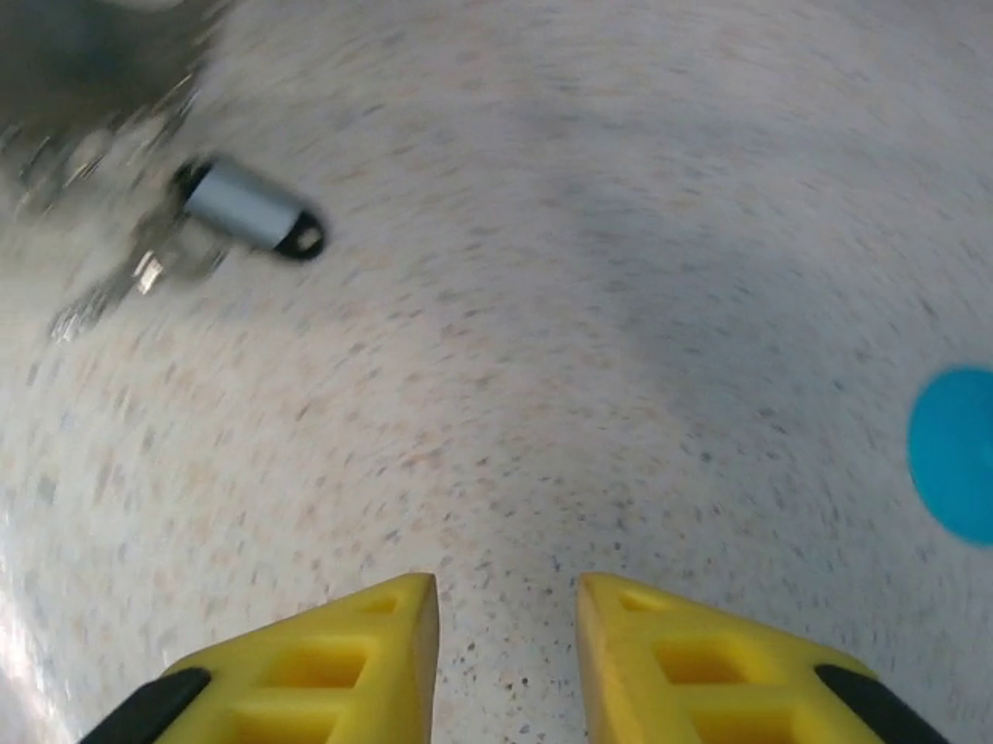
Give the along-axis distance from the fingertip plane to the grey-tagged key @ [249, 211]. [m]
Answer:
Still 0.132 m.
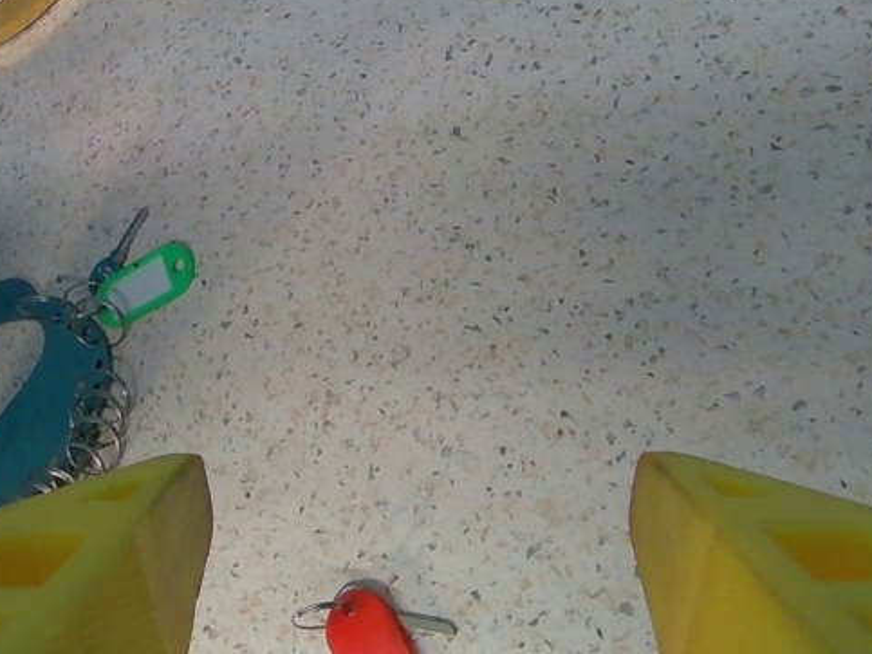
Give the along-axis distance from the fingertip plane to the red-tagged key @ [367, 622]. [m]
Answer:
Still 0.064 m.
